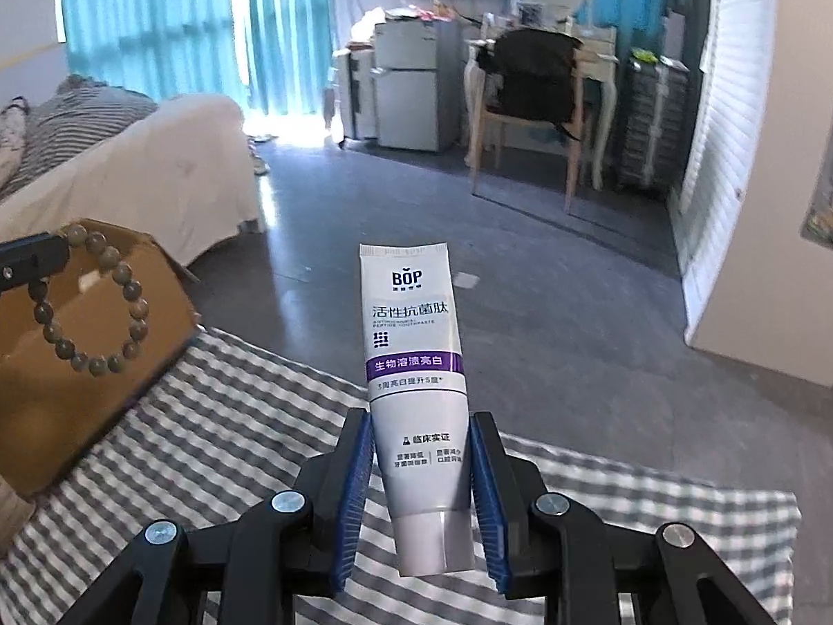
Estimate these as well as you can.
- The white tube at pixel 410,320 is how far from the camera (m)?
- Somewhere near 0.122 m.
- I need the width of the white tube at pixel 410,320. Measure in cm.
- About 2.6 cm across.
